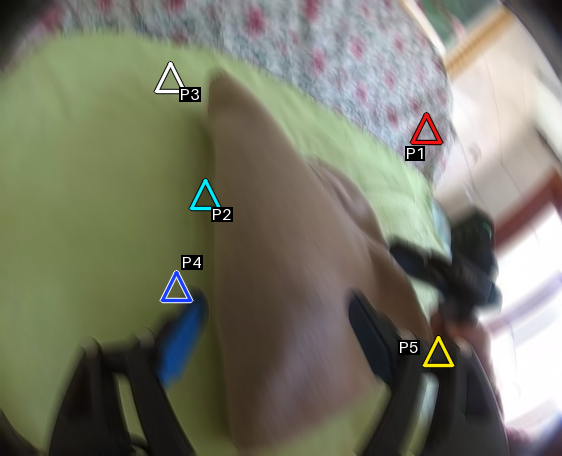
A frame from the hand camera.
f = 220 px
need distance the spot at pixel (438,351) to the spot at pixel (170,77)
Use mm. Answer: 359
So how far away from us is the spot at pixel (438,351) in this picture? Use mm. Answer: 58
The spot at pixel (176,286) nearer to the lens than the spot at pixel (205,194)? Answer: yes
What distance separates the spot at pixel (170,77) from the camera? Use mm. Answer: 205
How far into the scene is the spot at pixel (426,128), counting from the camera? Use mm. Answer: 532
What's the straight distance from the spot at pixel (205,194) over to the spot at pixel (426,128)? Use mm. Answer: 737
